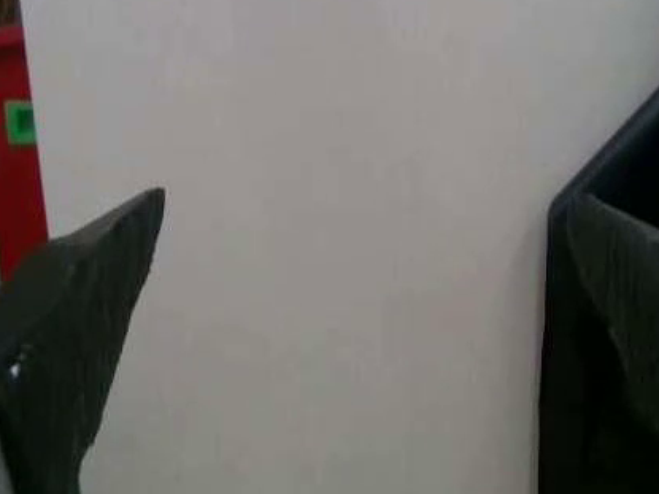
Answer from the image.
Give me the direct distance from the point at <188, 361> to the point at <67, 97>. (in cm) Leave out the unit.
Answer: 21.1
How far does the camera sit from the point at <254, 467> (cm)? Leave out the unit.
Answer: 51.0
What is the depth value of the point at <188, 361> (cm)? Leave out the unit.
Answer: 49.3
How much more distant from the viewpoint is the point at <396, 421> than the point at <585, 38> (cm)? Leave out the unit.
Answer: 8.4
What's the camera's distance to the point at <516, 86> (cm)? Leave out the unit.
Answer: 41.5
